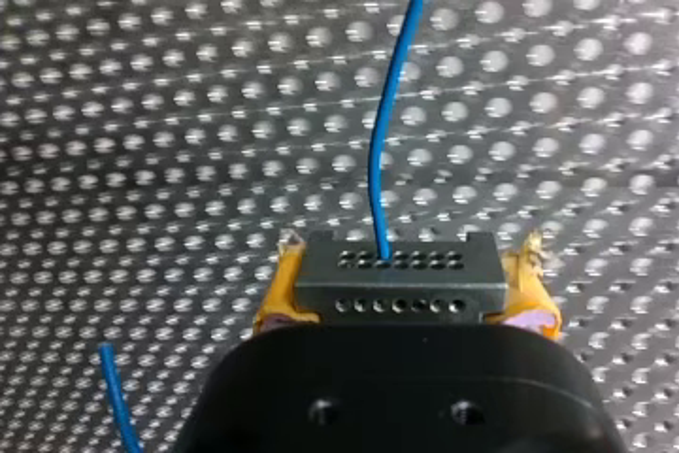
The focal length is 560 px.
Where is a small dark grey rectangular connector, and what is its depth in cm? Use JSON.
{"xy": [440, 280], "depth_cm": 11.2}
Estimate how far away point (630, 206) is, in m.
0.261
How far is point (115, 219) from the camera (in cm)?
33.9
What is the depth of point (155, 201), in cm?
32.7
